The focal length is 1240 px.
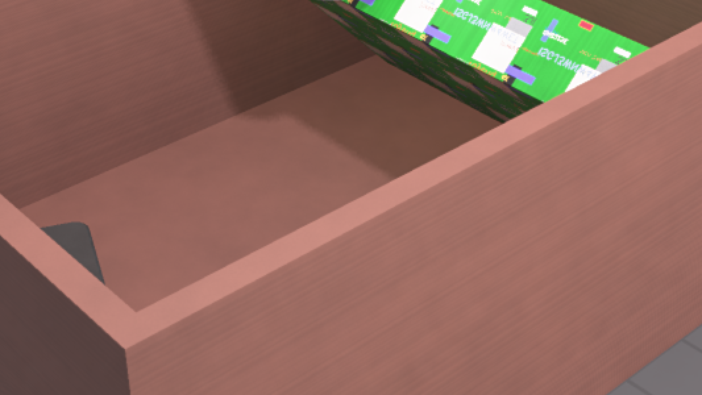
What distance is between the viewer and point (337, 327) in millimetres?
515

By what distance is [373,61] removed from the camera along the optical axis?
1.050 m

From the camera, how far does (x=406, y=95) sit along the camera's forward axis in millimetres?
1004

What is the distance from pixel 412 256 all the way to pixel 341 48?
20.44 inches

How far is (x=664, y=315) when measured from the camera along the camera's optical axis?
0.738 metres

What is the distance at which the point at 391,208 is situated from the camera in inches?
19.83

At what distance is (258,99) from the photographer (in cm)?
98.5

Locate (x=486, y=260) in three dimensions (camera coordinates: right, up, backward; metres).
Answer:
(0.062, -0.029, -0.572)

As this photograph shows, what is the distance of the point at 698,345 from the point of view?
76.7cm

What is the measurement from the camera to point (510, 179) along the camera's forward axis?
555 mm

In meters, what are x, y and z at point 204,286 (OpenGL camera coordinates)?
(-0.054, -0.033, -0.461)

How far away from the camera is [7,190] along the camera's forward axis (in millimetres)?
855

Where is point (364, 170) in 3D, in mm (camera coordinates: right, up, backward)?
(10, 20, -914)
